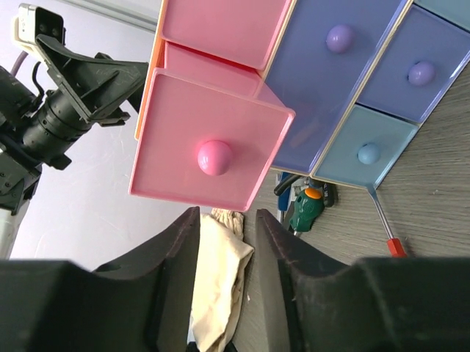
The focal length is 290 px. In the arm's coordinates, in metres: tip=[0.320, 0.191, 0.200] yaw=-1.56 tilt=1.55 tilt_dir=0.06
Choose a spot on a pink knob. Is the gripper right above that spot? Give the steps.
Pink knob: at (216, 155)
Where the gripper would land: (465, 263)
Gap right in the image ≈ 0.012 m, ignoring height (the point only appears left of the landing spot because of the viewpoint)
Gap up in the image ≈ 0.026 m
Image right, in the arm's axes = (cos(yaw), sin(yaw)) = (cos(-1.56), sin(-1.56)) = (0.011, -1.000)
Image up, in the arm's axes = (-sin(yaw), cos(yaw)) = (1.000, 0.011)
Move = gap right · image right + gap up · image up = 0.012 · (0.011, -1.000) + 0.026 · (1.000, 0.011) = (0.026, -0.012) m
Target = tip + move = (0.320, 0.191) + (0.026, -0.012) = (0.346, 0.179) m
Distance to move = √(0.026² + (-0.012)²) = 0.029 m
Lined up (within 0.02 m)? 0.029 ≥ 0.02, so no
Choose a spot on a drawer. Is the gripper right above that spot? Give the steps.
Drawer: at (424, 58)
Where the gripper would land: (465, 263)
Gap right in the image ≈ 0.068 m, ignoring height (the point only appears left of the landing spot because of the viewpoint)
Gap up in the image ≈ 0.133 m
Image right, in the arm's axes = (cos(yaw), sin(yaw)) = (cos(-1.56), sin(-1.56)) = (0.011, -1.000)
Image up, in the arm's axes = (-sin(yaw), cos(yaw)) = (1.000, 0.011)
Move = gap right · image right + gap up · image up = 0.068 · (0.011, -1.000) + 0.133 · (1.000, 0.011) = (0.134, -0.067) m
Target = tip + move = (0.320, 0.191) + (0.134, -0.067) = (0.454, 0.124) m
Distance to move = √(0.134² + (-0.067)²) = 0.150 m
Lined up (within 0.02 m)? 0.150 ≥ 0.02, so no
